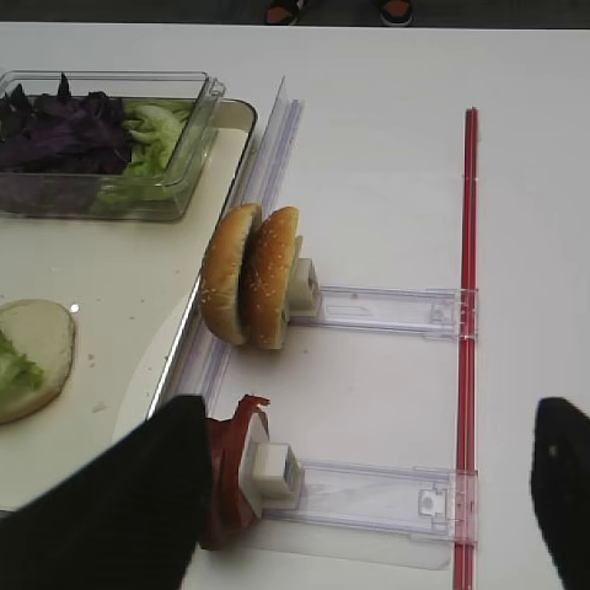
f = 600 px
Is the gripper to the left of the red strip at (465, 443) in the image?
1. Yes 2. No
1.
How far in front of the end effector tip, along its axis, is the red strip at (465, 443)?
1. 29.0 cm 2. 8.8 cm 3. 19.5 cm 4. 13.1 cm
3.
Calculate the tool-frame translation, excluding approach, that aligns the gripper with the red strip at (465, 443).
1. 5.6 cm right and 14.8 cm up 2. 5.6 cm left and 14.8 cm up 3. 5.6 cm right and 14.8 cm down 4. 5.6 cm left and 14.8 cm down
3.
